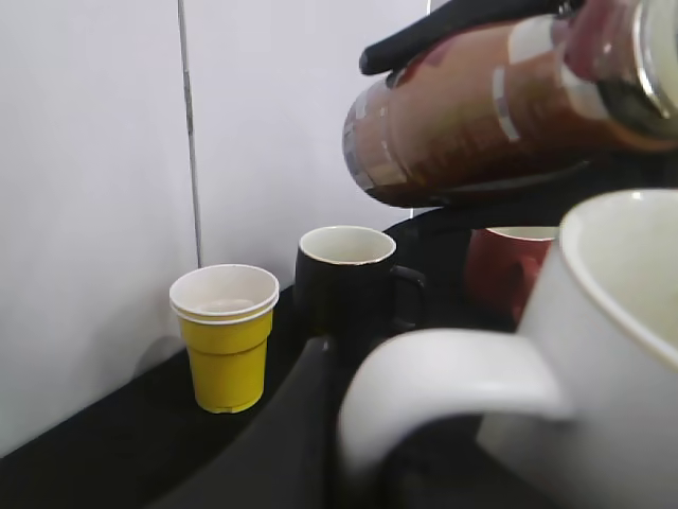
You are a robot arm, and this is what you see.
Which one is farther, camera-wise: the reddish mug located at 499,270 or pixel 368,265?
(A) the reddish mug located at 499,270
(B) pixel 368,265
(A) the reddish mug located at 499,270

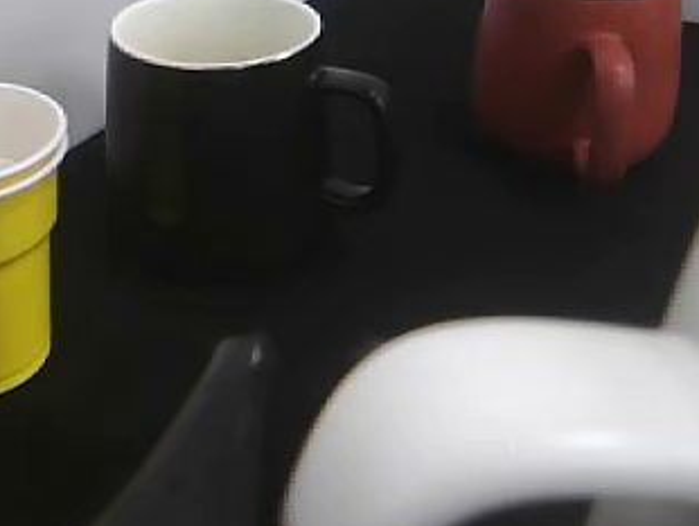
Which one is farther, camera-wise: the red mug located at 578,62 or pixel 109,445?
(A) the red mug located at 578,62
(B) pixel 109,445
(A) the red mug located at 578,62

